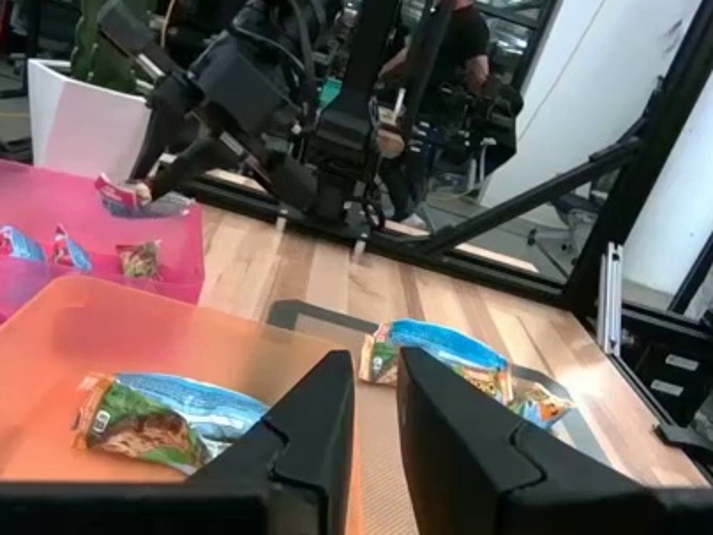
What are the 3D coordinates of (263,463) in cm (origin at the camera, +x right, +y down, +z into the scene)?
(-1.0, 2.2, 6.3)

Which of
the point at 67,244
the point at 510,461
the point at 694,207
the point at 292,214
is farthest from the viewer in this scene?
the point at 694,207

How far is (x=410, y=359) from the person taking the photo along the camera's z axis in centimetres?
10.0

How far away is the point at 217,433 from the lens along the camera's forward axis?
1.047 ft

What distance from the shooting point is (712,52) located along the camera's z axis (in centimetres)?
67.5

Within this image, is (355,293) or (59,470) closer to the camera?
(59,470)

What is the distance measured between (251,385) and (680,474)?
0.376 meters

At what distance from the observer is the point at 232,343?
14.38 inches

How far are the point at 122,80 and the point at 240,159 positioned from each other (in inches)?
10.33

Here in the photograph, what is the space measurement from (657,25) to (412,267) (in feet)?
13.660

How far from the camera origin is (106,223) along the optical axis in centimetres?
52.1

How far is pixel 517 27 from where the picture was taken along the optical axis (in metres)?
3.843

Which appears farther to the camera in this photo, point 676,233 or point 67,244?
point 676,233

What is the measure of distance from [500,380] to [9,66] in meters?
6.177

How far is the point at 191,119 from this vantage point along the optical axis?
14.59 inches

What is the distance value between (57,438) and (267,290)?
29.0 centimetres

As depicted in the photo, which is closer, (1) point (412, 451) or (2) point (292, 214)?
(1) point (412, 451)

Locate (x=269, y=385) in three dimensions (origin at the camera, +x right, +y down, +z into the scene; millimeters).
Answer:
(-59, 79, 378)

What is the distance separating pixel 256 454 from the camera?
6.4cm

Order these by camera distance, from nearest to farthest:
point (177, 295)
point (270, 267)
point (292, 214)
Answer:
1. point (177, 295)
2. point (270, 267)
3. point (292, 214)

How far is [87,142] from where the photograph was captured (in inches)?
21.29

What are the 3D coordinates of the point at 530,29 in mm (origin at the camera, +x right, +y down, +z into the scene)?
(1146, -1580, 3867)

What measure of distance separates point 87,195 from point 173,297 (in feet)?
0.617
